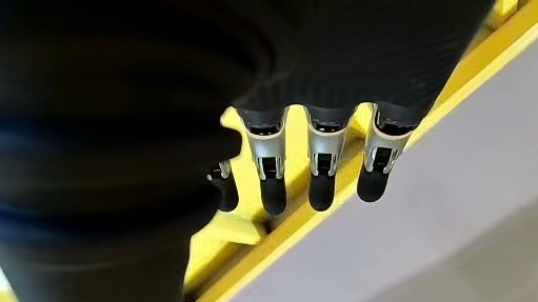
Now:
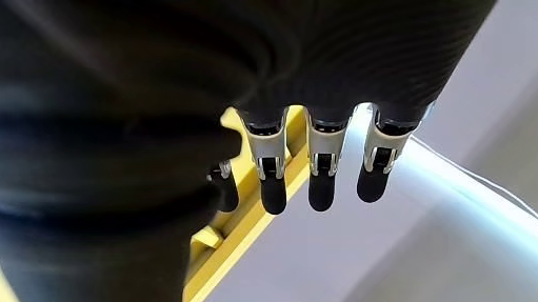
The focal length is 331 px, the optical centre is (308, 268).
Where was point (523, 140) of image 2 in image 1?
out of view
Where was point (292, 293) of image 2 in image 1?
[412, 214]
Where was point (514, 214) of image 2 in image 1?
out of view
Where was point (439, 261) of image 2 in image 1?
out of view
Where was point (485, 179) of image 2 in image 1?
out of view
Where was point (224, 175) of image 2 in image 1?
on the gripper
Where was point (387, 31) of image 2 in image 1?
on the gripper
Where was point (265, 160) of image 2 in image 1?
on the gripper
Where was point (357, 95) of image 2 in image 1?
on the gripper
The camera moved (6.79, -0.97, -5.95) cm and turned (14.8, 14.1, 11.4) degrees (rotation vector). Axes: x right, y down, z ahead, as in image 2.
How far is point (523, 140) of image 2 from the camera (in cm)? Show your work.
Match in image 1: out of view, so can't triangulate
Estimated depth ~ 70.3 cm
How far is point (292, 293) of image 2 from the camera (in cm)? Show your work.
Match in image 1: (412, 214)
Lens distortion: small
Without the rotation = (412, 214) rotated by (-14.8, -14.1, -11.4) degrees = (323, 290)
Shift in x = 323 - 292 = 31 px
Pixels from centre = 323 - 308 = 15 px
Depth = (focal length * move right - pixels from centre * move ahead) / shift = (331 * 6.79 - 15 * (-5.95)) / 31 = (2247.49 - (-89.25)) / 31 = 2336.74 / 31 = 75.4 cm
